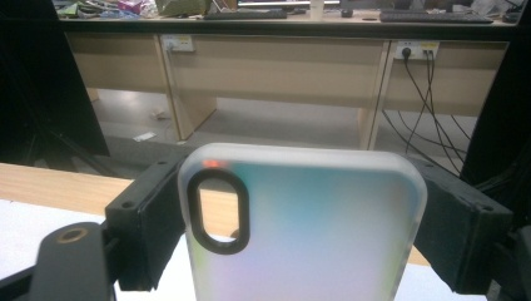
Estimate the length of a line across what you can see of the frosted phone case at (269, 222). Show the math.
Physical size ≈ 6.9 cm
Edges: (185, 222), (418, 222)
Size in the image = 418 − 185 = 233 px
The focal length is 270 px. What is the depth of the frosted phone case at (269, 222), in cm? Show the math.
Distance from the camera = focal length × physical size / size in the image = 270 × 6.9 / 233 = 8.0 cm
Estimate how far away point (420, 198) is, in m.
0.074
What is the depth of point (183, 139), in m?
1.834
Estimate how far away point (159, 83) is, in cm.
164.3
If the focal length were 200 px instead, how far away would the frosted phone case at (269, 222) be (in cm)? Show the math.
Distance from the camera = focal length × physical size / size in the image = 200 × 6.9 / 233 = 5.9 cm
